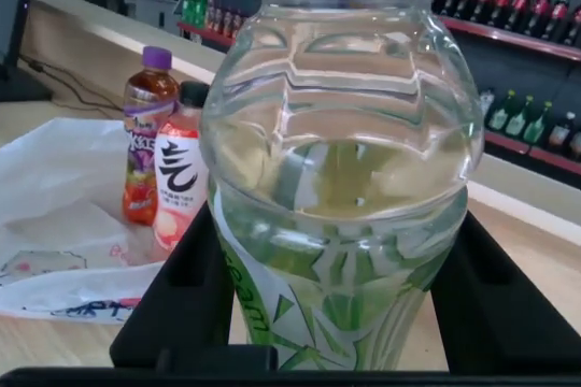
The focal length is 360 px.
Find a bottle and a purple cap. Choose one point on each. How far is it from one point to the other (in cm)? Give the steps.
Bottle: at (152, 85), depth ≈ 39.1 cm
Purple cap: at (157, 57), depth ≈ 38.5 cm
Difference in the image plane ≈ 3.0 cm
Depth difference = 39.1 − 38.5 = 0.6 cm
Distance = √(difference in the image plane² + depth difference²) = √(3.0² + 0.6²) = 3.1 cm
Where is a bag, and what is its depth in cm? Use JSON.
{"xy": [85, 280], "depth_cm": 31.2}
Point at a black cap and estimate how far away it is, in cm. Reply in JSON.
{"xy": [193, 89], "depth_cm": 32.4}
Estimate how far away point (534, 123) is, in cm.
164.1
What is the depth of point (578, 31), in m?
1.51
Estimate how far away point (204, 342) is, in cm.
6.9
